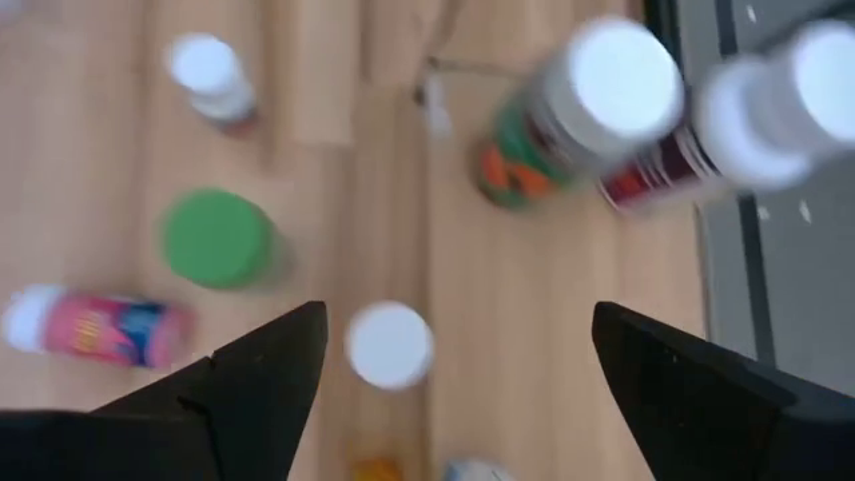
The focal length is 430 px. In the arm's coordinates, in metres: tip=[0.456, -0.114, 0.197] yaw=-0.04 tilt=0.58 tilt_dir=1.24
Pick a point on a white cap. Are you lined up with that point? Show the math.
White cap: at (389, 342)
Going straight down, the gripper lands at: (400, 324)
Offset right in the picture ≈ -0.006 m
Offset up in the picture ≈ -0.010 m
Picture right, in the arm's axes = (cos(yaw), sin(yaw)) = (cos(-0.04), sin(-0.04)) = (0.999, -0.040)
Picture up, in the arm's axes = (-sin(yaw), cos(yaw)) = (0.040, 0.999)
Move = offset right * picture right + offset up * picture up = -0.006 * (0.999, -0.040) + (-0.010) * (0.040, 0.999) = (-0.006, -0.010) m
New position = tip + move = (0.456, -0.114) + (-0.006, -0.010) = (0.450, -0.124) m
Distance to move = sqrt((-0.006)^2 + (-0.010)^2) = 0.012 m
Lined up (within 0.02 m)? 0.012 < 0.02, so yes
